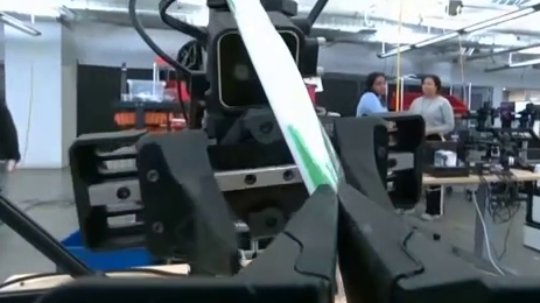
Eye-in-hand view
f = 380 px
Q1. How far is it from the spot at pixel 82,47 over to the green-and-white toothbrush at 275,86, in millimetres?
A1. Around 5780 millimetres.

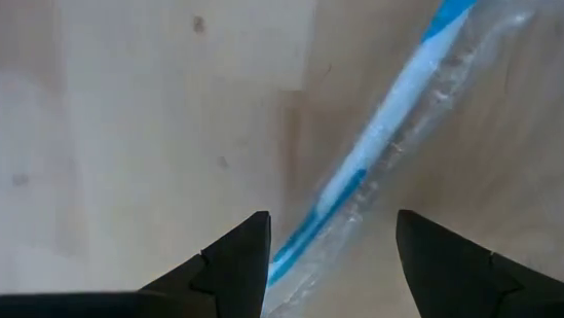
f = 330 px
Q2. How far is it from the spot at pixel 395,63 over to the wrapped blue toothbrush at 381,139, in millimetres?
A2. Around 23 millimetres.

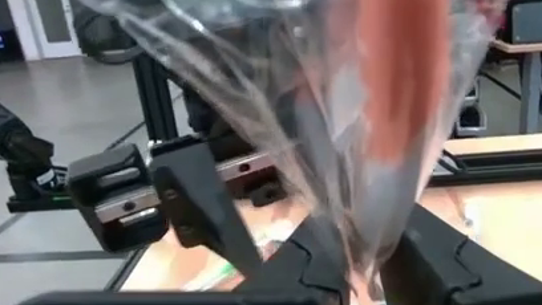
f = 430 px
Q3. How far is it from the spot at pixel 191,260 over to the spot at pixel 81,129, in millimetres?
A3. Around 3508 millimetres.

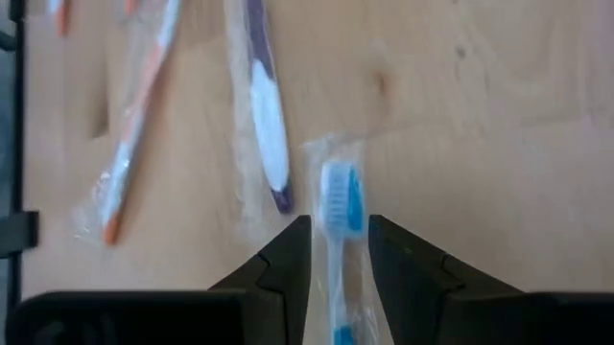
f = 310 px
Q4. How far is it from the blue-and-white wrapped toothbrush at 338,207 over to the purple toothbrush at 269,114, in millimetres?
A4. Around 55 millimetres.

